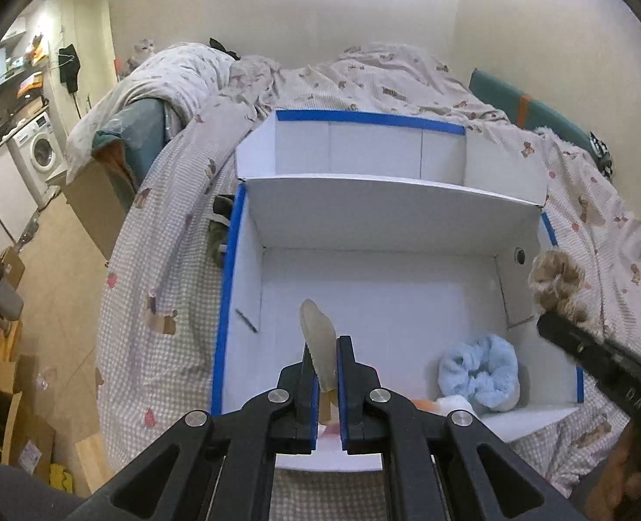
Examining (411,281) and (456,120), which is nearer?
(411,281)

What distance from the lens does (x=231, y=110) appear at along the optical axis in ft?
2.10

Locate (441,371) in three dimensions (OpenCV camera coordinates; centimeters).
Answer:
(13.2, 12.0, 25.3)

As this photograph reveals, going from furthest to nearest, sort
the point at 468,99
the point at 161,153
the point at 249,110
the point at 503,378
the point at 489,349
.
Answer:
1. the point at 468,99
2. the point at 249,110
3. the point at 161,153
4. the point at 489,349
5. the point at 503,378

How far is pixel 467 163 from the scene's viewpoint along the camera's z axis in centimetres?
41.5

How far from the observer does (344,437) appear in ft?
0.21

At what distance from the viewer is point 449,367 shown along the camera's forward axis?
0.808 ft

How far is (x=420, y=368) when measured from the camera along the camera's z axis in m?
0.27

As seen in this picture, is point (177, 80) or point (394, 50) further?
point (394, 50)

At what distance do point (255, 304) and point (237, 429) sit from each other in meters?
0.22

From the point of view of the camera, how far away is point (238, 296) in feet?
0.70

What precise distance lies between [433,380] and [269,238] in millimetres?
253

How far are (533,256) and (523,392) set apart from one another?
0.559 ft

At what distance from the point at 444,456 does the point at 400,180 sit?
22.0 centimetres

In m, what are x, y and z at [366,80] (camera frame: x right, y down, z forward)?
(0.181, -0.735, 0.901)

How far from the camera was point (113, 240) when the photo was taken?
71.3 centimetres

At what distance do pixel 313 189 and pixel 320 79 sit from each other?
960 millimetres

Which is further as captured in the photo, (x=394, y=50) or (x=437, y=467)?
(x=394, y=50)

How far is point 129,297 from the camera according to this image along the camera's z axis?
0.960 feet

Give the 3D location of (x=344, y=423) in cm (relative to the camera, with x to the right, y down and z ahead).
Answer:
(0.7, 4.8, 6.8)

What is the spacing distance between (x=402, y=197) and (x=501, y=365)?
0.21 meters

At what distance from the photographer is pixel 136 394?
243 millimetres

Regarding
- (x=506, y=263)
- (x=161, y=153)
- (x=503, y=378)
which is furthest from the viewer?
(x=161, y=153)
